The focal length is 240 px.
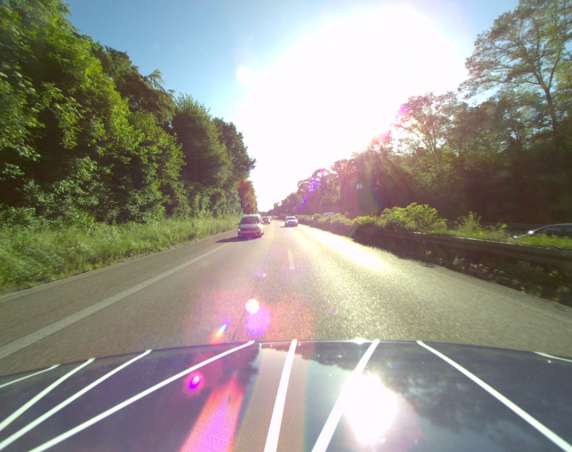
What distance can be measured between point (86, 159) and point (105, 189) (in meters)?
3.57

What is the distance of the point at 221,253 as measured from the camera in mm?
11746

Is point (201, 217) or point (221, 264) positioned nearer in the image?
point (221, 264)

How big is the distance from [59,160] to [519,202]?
34062mm

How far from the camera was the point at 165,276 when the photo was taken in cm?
751

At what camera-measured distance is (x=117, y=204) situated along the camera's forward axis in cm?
1550

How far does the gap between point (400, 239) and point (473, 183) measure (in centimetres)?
2121

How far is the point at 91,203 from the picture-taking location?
1347 centimetres

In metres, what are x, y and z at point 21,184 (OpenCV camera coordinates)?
(-10.91, -1.74, 10.44)

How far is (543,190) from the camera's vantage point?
72.4 ft

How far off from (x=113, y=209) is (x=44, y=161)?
4849 mm

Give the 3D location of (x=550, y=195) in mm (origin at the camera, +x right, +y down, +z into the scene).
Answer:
(22271, -2579, 19468)

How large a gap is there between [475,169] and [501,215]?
5.79 metres

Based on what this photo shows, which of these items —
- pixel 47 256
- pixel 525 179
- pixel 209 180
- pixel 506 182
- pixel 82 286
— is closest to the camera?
pixel 82 286

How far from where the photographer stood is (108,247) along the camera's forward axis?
32.1 feet

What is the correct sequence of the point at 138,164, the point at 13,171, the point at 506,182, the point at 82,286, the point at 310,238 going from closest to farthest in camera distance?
the point at 82,286 < the point at 13,171 < the point at 310,238 < the point at 138,164 < the point at 506,182

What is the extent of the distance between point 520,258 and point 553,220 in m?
22.0

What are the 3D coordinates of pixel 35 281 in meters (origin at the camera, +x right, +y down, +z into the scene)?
(-6.52, 1.43, 6.64)

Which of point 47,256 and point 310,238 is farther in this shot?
point 310,238

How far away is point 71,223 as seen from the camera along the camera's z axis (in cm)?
1141

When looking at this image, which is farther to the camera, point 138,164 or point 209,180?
point 209,180

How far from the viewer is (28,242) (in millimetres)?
8923

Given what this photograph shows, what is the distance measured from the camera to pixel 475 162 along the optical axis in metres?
26.5
